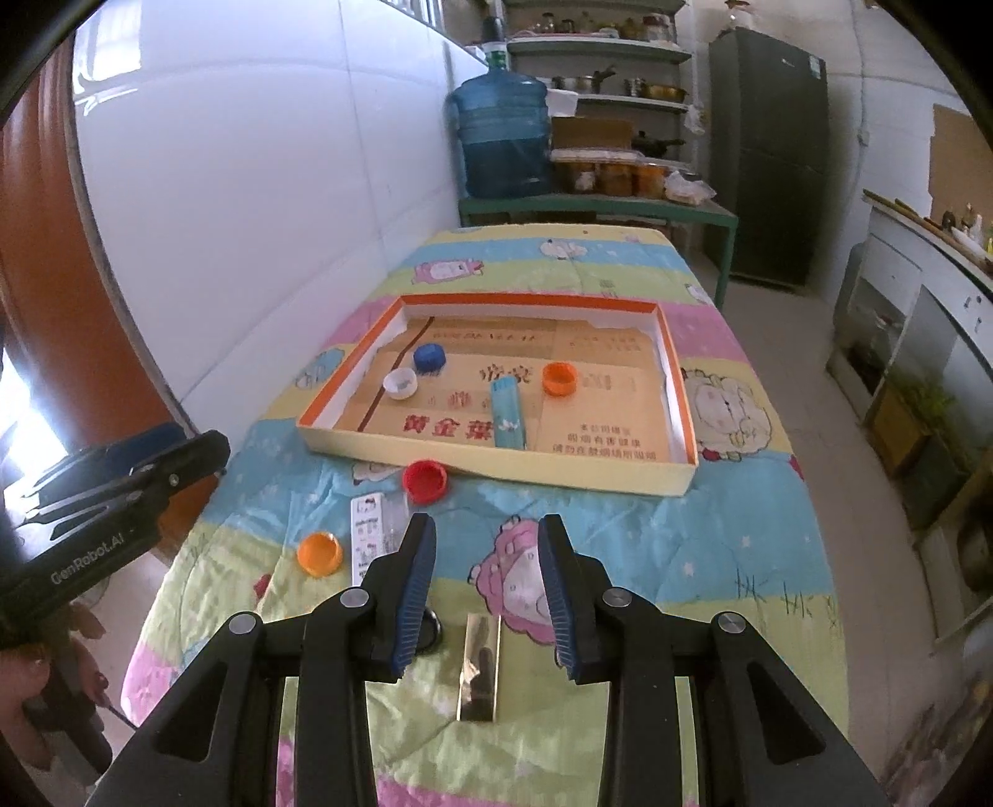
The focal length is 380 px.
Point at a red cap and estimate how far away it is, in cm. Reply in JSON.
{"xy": [426, 480], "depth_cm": 26.4}
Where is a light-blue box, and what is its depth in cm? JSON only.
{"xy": [507, 413], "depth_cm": 29.1}
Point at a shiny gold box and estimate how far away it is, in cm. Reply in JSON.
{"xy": [480, 668], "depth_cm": 16.1}
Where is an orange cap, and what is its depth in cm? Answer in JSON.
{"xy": [559, 379], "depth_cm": 32.7}
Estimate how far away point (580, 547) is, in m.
0.221
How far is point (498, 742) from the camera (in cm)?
14.3
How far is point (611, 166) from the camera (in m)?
0.870
